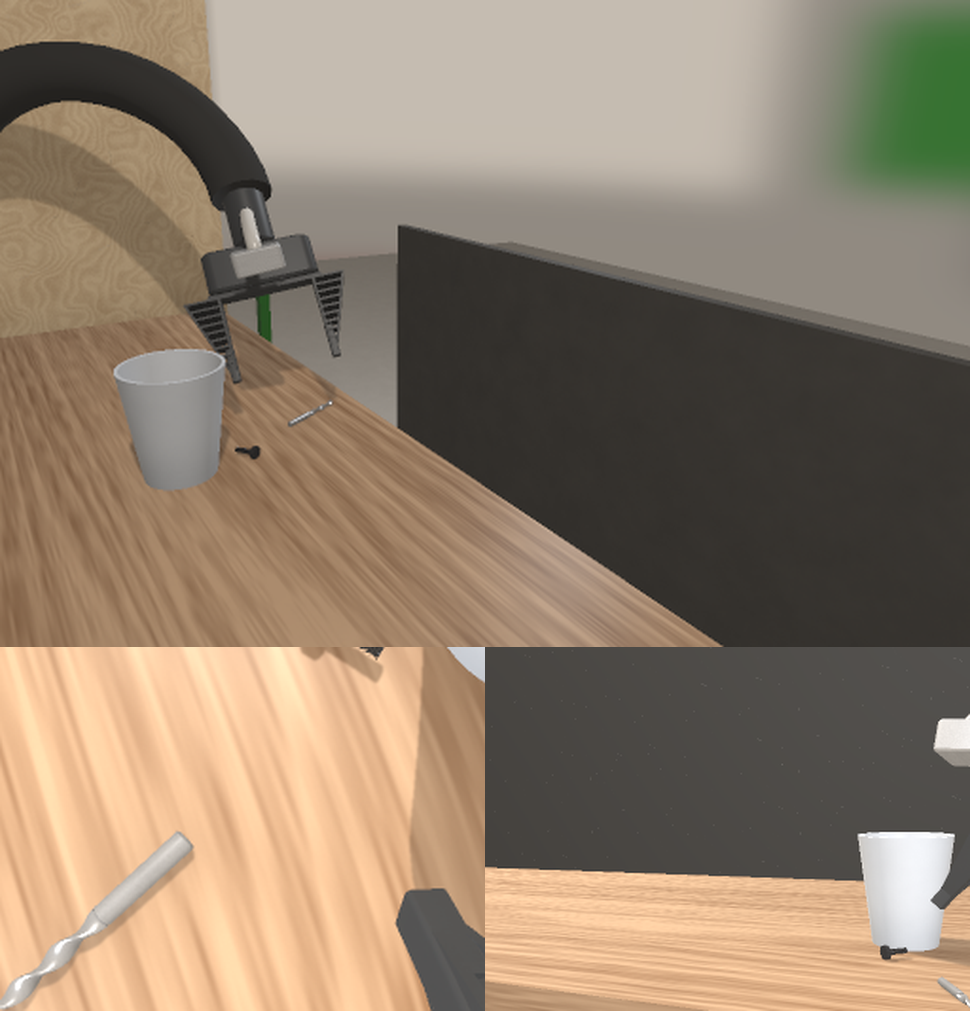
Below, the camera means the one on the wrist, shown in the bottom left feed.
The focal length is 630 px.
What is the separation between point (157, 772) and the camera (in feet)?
0.533

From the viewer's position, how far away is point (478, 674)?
0.160 m

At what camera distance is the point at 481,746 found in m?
0.161

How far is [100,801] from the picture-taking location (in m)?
0.162

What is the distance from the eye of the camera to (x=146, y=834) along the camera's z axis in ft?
0.530

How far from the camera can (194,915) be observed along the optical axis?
16.0 centimetres

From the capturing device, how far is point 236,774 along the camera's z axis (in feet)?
0.531

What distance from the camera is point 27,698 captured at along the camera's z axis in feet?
0.541
